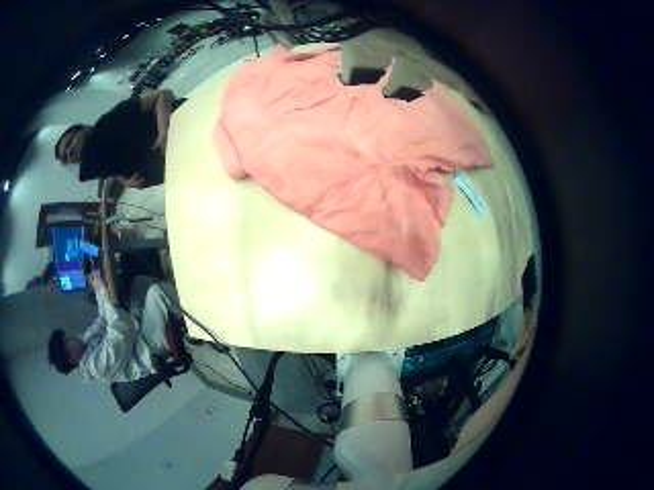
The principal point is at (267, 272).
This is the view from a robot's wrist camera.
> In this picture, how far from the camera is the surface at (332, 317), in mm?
Depth: 218 mm.
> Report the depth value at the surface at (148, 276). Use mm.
I'd estimate 1080 mm.
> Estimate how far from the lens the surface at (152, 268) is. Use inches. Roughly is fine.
Approximately 63 in.
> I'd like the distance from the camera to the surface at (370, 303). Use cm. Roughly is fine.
19 cm from the camera.
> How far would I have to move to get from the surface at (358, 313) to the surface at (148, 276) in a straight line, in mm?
My estimate is 1433 mm.
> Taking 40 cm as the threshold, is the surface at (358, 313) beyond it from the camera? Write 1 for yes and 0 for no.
0
